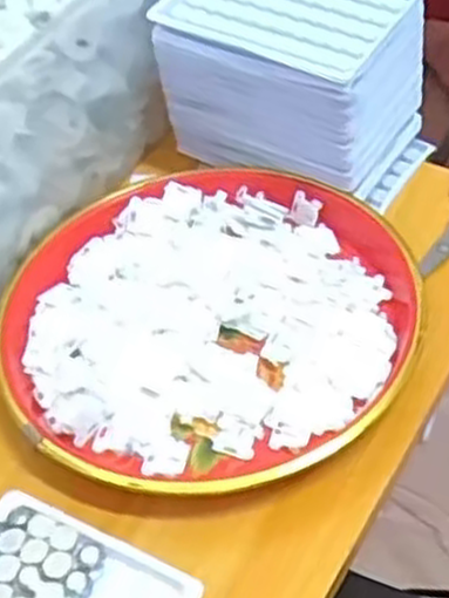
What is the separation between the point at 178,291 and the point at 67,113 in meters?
0.116

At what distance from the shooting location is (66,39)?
49.9cm

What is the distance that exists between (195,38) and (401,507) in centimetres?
60.4

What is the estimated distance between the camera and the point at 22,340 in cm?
49.9

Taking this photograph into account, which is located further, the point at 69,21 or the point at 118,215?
the point at 118,215

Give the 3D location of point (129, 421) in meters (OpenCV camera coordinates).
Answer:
(-0.047, 0.061, 0.466)

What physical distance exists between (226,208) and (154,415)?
145 millimetres

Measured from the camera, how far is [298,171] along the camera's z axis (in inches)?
21.43

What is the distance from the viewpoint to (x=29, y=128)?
0.500 meters

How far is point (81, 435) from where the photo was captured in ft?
1.521

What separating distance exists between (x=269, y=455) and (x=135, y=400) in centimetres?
7.6

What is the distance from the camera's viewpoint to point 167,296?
0.516 metres

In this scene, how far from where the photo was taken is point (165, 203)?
21.81 inches

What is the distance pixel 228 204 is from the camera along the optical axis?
1.812 ft

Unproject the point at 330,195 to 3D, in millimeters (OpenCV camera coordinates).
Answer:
(62, -61, 538)

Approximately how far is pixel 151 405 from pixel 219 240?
0.116 m

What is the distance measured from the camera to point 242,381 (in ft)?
1.561

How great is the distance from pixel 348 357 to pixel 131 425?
0.115 m

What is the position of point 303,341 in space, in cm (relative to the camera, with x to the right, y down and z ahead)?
(4.2, 2.3, 48.4)
